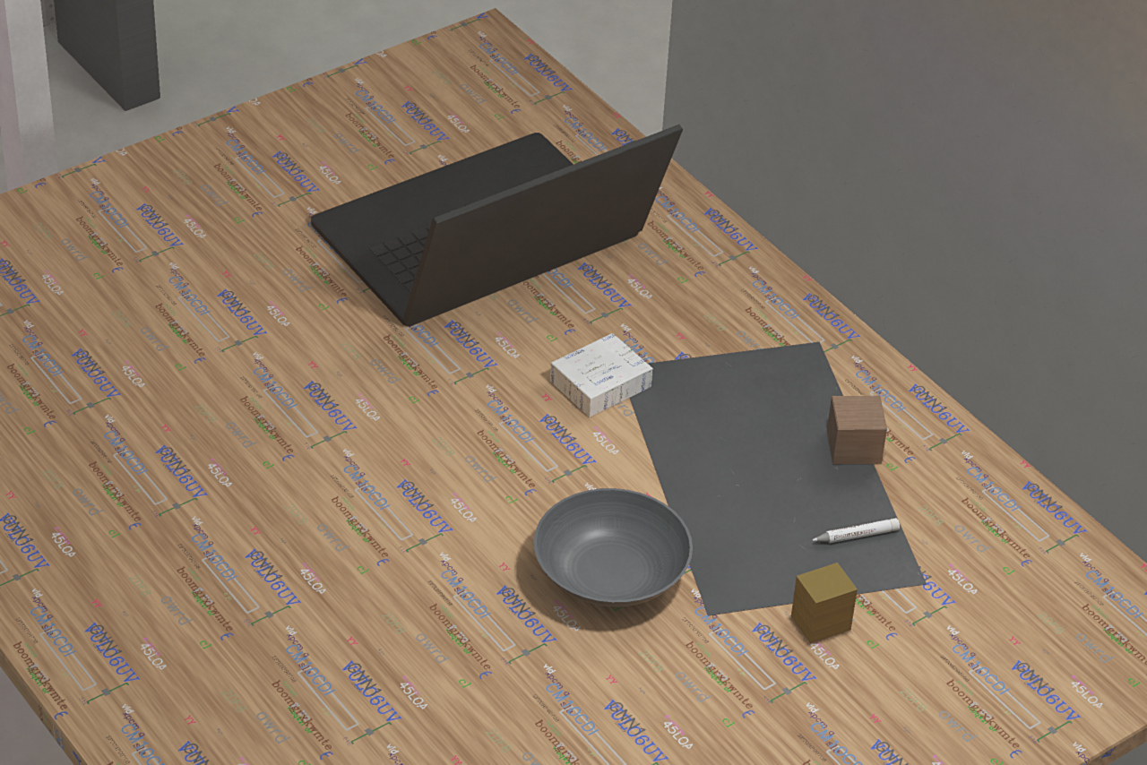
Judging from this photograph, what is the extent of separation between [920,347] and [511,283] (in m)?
0.700

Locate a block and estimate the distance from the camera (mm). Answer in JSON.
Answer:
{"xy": [823, 603], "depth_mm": 2791}

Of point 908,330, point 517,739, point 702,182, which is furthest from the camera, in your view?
point 702,182

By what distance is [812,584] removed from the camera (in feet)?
9.198

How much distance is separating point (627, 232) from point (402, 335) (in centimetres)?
30.9

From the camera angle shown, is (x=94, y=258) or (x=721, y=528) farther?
(x=94, y=258)

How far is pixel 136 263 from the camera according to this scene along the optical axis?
3.218 meters

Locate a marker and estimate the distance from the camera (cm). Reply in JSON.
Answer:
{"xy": [859, 531], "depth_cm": 292.9}

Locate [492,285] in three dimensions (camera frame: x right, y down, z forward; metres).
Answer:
(-0.092, -0.111, 3.185)

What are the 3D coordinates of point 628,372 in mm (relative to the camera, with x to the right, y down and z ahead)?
(60, -11, 3071)

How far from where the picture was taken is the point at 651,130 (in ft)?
16.381

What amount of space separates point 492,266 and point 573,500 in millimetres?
358

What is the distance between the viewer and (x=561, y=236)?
3.180m

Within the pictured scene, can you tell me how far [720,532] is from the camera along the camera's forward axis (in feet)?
9.629

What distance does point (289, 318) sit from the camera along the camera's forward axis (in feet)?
10.363

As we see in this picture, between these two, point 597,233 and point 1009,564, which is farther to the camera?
point 597,233

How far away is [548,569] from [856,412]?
1.292ft

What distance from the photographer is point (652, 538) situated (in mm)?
2907

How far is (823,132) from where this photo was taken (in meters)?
3.666
